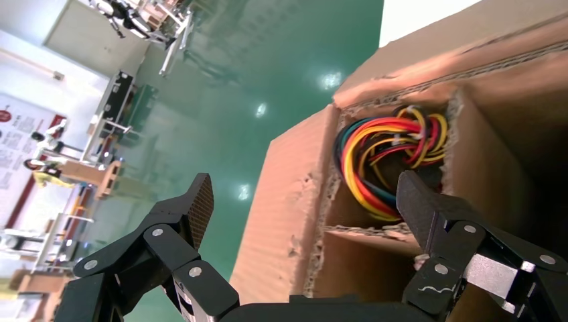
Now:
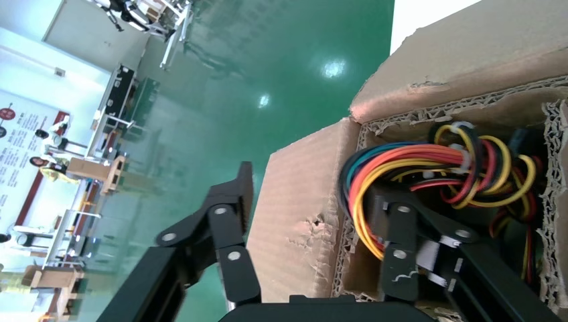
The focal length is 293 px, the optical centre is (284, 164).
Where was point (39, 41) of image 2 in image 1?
[39, 45]
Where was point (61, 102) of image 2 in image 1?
[58, 106]
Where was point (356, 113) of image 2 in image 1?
[337, 101]
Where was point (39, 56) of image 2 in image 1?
[39, 59]
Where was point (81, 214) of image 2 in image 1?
[73, 218]
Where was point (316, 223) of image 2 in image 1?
[306, 180]
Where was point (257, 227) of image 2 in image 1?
[260, 197]
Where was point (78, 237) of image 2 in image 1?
[70, 242]
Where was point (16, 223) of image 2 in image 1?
[6, 226]
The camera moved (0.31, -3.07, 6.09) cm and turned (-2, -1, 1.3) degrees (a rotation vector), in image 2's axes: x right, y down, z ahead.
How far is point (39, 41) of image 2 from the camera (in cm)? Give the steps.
Same point in image 1: (39, 45)
Lens distortion: small
Without the rotation = (39, 45) rotated by (2, 1, -1.3) degrees = (41, 40)
Parallax in x = 41 - 39 = 2 px, too small to triangulate
Depth ≈ 551.3 cm
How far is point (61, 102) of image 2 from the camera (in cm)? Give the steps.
Same point in image 1: (58, 106)
Lens distortion: small
Without the rotation = (58, 106) rotated by (2, 1, -1.3) degrees = (63, 101)
Parallax in x = 63 - 61 = 2 px, too small to triangulate
Depth ≈ 580.2 cm
